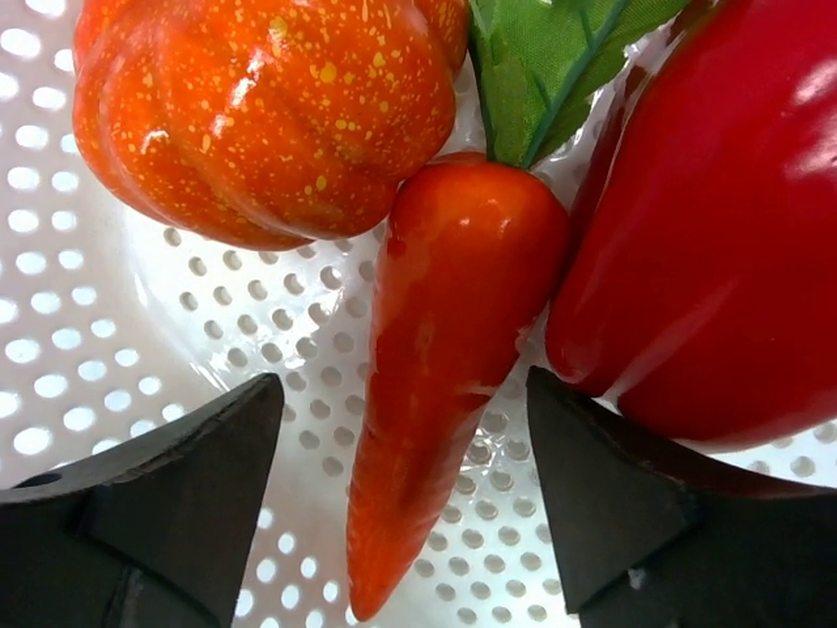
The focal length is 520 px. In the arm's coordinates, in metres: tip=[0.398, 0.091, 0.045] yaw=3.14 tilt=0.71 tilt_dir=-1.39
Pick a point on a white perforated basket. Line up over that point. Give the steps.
White perforated basket: pixel (79, 301)
Where the gripper would land: (403, 384)
Gap right in the image ~ -0.094 m
Gap up in the image ~ 0.025 m
Image right, in the arm's axes = (cos(yaw), sin(yaw)) = (cos(3.14), sin(3.14)) = (-1.000, 0.002)
Image up, in the arm's axes = (-sin(yaw), cos(yaw)) = (-0.002, -1.000)
Move = gap right * image right + gap up * image up = -0.094 * (-1.000, 0.002) + 0.025 * (-0.002, -1.000) = (0.094, -0.025) m
New position = tip + move = (0.398, 0.091) + (0.094, -0.025) = (0.492, 0.066) m
Length of the move = sqrt(0.094**2 + (-0.025)**2) = 0.097 m
Lined up to begin with (within 0.02 m)? 0.097 >= 0.02, so no
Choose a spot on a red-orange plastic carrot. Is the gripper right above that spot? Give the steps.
Red-orange plastic carrot: pixel (445, 340)
Where the gripper would land: (403, 384)
Gap right in the image ~ 0.015 m
Gap up in the image ~ 0.019 m
Image right, in the arm's axes = (cos(yaw), sin(yaw)) = (cos(3.14), sin(3.14)) = (-1.000, 0.002)
Image up, in the arm's axes = (-sin(yaw), cos(yaw)) = (-0.002, -1.000)
Move = gap right * image right + gap up * image up = 0.015 * (-1.000, 0.002) + 0.019 * (-0.002, -1.000) = (-0.015, -0.019) m
New position = tip + move = (0.398, 0.091) + (-0.015, -0.019) = (0.383, 0.072) m
Length of the move = sqrt((-0.015)**2 + (-0.019)**2) = 0.024 m
Lined up (within 0.02 m)? 0.024 >= 0.02, so no
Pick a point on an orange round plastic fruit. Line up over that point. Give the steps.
Orange round plastic fruit: pixel (263, 106)
Where the gripper would land: (403, 384)
Gap right in the image ~ -0.009 m
Gap up in the image ~ 0.063 m
Image right, in the arm's axes = (cos(yaw), sin(yaw)) = (cos(3.14), sin(3.14)) = (-1.000, 0.002)
Image up, in the arm's axes = (-sin(yaw), cos(yaw)) = (-0.002, -1.000)
Move = gap right * image right + gap up * image up = -0.009 * (-1.000, 0.002) + 0.063 * (-0.002, -1.000) = (0.009, -0.063) m
New position = tip + move = (0.398, 0.091) + (0.009, -0.063) = (0.407, 0.028) m
Length of the move = sqrt(0.009**2 + (-0.063)**2) = 0.064 m
Lined up to begin with (within 0.02 m)? 0.064 >= 0.02, so no
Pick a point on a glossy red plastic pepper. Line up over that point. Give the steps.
Glossy red plastic pepper: pixel (706, 236)
Where the gripper would land: (403, 384)
Gap right in the image ~ 0.059 m
Gap up in the image ~ 0.043 m
Image right, in the arm's axes = (cos(yaw), sin(yaw)) = (cos(3.14), sin(3.14)) = (-1.000, 0.002)
Image up, in the arm's axes = (-sin(yaw), cos(yaw)) = (-0.002, -1.000)
Move = gap right * image right + gap up * image up = 0.059 * (-1.000, 0.002) + 0.043 * (-0.002, -1.000) = (-0.059, -0.043) m
New position = tip + move = (0.398, 0.091) + (-0.059, -0.043) = (0.339, 0.048) m
Length of the move = sqrt((-0.059)**2 + (-0.043)**2) = 0.073 m
Lined up to begin with (within 0.02 m)? 0.073 >= 0.02, so no
